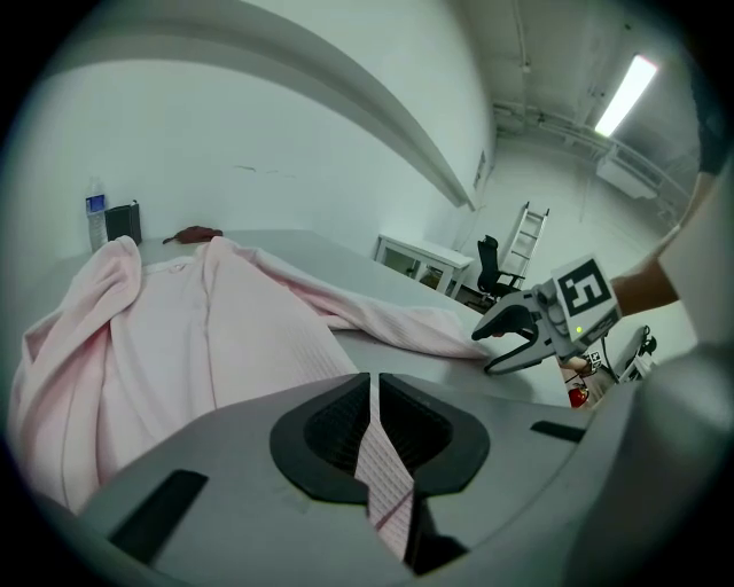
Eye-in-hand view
Compared with the spot at 284,162, the spot at 408,164 is farther from the lens by 54.8 centimeters.
Seen from the camera, of the spot at 422,203 and the spot at 252,159 the further one is the spot at 422,203.
Along the camera's viewing axis, the spot at 224,235 is 45.3 centimeters out.
Measured from the camera, the spot at 320,162 is 64.9 centimeters away.
